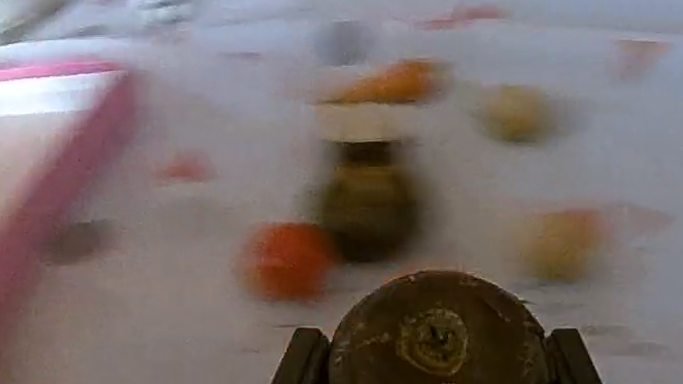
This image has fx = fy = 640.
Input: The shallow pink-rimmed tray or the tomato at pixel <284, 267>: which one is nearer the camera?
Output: tomato
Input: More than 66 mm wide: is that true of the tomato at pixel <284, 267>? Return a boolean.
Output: false
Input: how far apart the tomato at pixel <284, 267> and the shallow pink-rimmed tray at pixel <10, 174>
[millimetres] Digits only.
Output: 189
